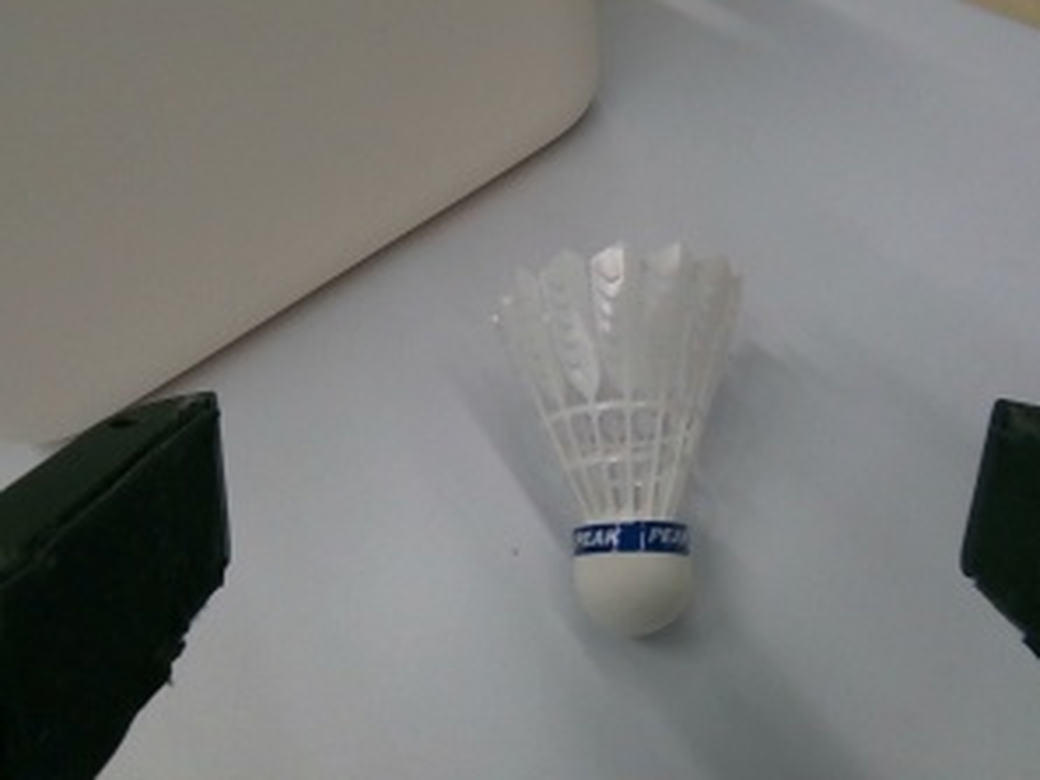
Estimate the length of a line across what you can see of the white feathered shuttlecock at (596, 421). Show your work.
Actual size ≈ 7.4 cm
Opposite edges: (572, 573), (626, 245)
Size in pixels = √((626 - 572)² + (573 - 245)²) = 332 px
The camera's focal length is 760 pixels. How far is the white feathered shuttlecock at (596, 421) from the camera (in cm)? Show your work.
Distance from the camera = focal length × actual size / size in pixels = 760 × 7.4 / 332 = 16.9 cm
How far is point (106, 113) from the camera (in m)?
0.175
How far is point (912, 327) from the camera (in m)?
0.201
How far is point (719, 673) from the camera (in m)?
0.165
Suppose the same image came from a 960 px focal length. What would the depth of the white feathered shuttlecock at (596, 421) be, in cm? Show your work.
Distance from the camera = focal length × actual size / size in pixels = 960 × 7.4 / 332 = 21.4 cm
